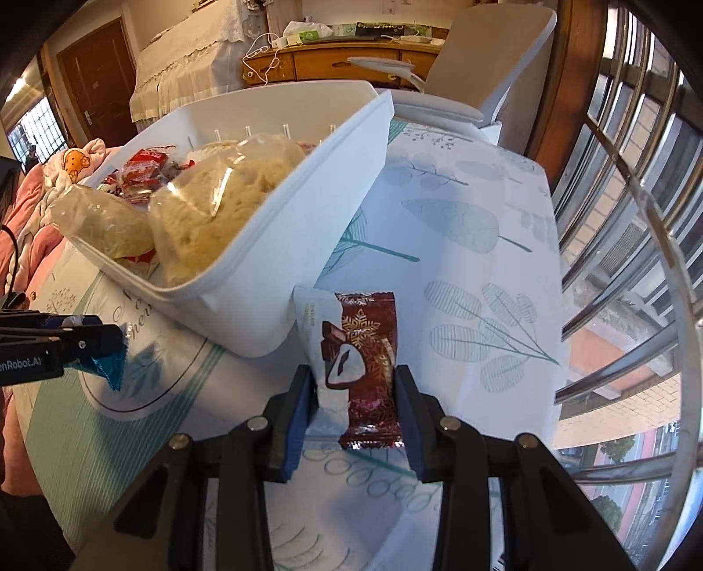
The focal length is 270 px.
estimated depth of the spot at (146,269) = 181 mm.
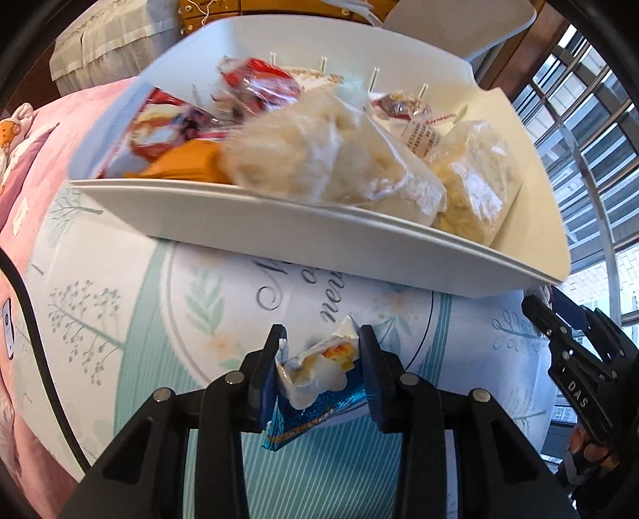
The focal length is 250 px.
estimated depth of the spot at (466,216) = 129 mm.
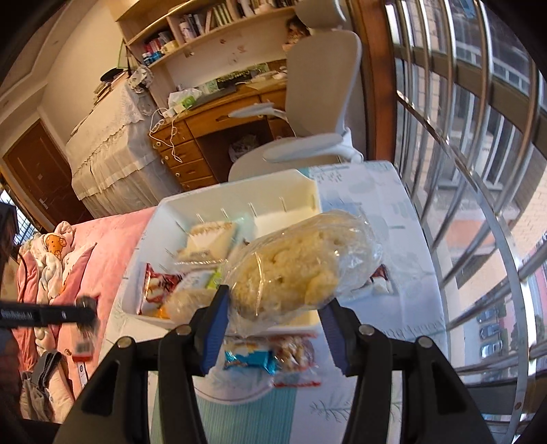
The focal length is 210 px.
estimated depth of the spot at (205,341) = 70 mm.
